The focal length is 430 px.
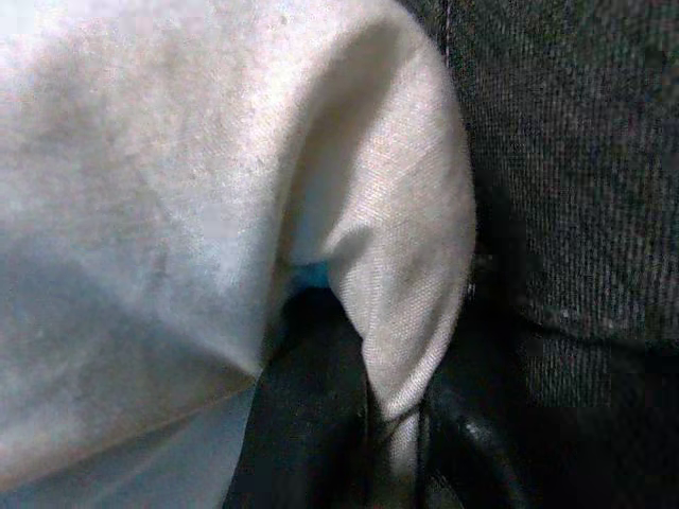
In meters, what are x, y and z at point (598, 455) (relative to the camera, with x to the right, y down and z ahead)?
(0.036, 0.029, 0.060)

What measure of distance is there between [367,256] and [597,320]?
0.034m

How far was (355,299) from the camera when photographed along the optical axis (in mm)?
66

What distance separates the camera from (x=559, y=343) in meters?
0.065

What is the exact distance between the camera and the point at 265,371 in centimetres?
6.6

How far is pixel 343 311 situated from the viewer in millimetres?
72

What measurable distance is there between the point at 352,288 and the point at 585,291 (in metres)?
0.033

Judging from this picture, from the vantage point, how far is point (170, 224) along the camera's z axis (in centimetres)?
5.8

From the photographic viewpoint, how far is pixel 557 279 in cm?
6.4

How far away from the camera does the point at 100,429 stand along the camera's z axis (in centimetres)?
6.3

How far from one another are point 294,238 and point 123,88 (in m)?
0.030

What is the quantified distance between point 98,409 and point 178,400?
0.037 feet

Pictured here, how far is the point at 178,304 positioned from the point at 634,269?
62mm

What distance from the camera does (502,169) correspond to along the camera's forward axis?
2.61 inches

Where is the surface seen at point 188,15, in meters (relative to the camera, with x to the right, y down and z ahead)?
(-0.020, -0.030, 0.056)

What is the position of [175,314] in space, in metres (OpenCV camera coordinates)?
(-0.023, 0.009, 0.062)

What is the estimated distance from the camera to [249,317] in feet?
0.210
